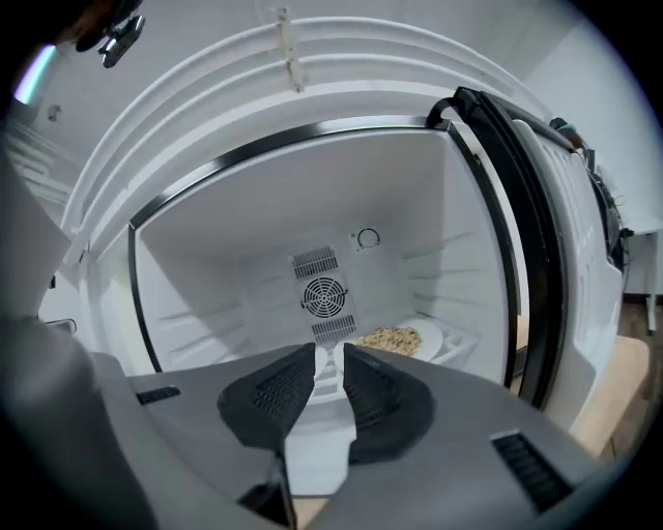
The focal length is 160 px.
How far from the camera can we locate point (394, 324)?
30.5 centimetres

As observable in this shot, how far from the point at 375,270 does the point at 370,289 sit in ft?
0.13

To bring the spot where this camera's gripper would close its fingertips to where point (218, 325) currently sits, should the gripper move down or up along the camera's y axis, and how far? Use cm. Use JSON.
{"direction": "down", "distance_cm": 4.3}

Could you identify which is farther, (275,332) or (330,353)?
(275,332)

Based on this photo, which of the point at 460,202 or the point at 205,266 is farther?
the point at 205,266

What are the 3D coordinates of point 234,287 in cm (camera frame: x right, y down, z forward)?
(-19.7, 4.2, 29.1)

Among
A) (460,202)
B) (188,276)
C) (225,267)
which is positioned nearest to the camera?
(460,202)

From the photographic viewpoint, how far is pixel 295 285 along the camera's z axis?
0.31 m

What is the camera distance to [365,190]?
200 millimetres

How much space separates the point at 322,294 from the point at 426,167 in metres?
0.27

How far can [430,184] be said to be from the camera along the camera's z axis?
0.16 m

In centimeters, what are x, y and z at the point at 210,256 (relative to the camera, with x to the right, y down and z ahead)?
(-20.8, -1.8, 23.3)

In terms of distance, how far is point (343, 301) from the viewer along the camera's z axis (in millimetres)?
310

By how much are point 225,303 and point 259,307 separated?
75 mm

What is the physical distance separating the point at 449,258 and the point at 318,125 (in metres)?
0.21

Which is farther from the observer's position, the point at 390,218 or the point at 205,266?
the point at 390,218

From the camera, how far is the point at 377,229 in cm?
31.6

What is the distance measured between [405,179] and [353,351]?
8.07 inches

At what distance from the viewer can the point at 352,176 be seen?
163mm

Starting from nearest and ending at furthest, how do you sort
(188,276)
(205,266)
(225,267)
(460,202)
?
1. (460,202)
2. (188,276)
3. (205,266)
4. (225,267)

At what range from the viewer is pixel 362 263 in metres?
0.31

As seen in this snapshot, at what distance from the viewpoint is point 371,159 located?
0.14m

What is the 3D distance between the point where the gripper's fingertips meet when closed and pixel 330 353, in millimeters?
155

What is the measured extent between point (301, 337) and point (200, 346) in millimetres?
190

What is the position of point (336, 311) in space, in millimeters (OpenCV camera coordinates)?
(11, 90, 309)

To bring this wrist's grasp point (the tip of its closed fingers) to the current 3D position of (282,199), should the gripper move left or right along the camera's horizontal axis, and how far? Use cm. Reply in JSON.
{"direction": "left", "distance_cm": 5.0}

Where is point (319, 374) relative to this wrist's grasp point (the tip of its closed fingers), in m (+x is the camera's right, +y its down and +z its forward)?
(-0.007, 0.086, 0.072)
